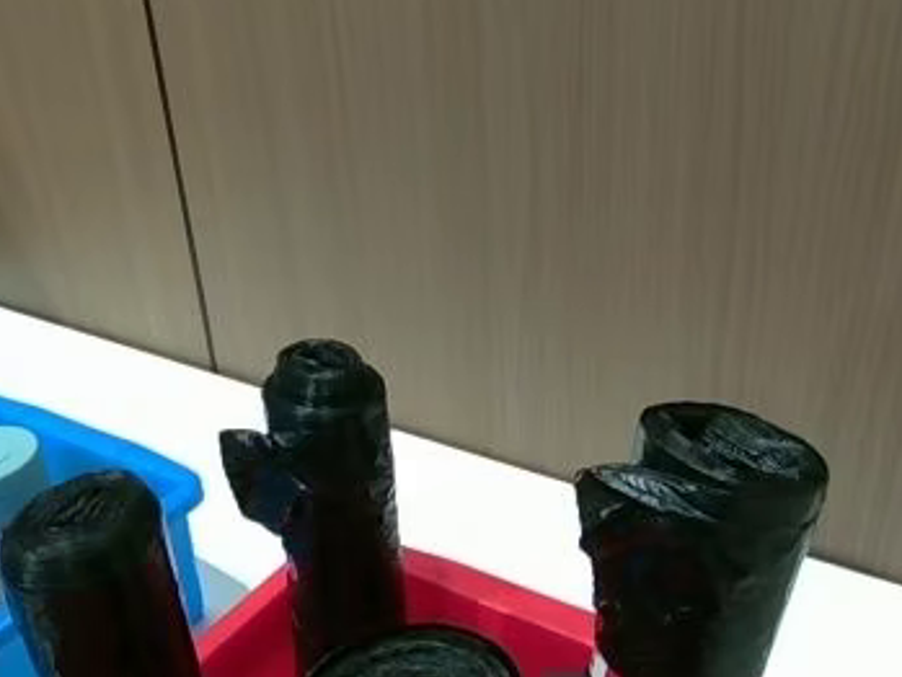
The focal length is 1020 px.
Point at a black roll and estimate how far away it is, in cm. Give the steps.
Location: (701, 525)
Edges: (584, 550), (779, 619)
Apparent span = √((779 - 584)² + (619 - 550)²) = 207 px
Actual span ≈ 4.9 cm
Distance = focal length × actual span / apparent span = 1020 × 4.9 / 207 = 24.1 cm
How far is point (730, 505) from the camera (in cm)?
23.7
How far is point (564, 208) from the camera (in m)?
0.45
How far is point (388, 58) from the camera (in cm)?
47.7
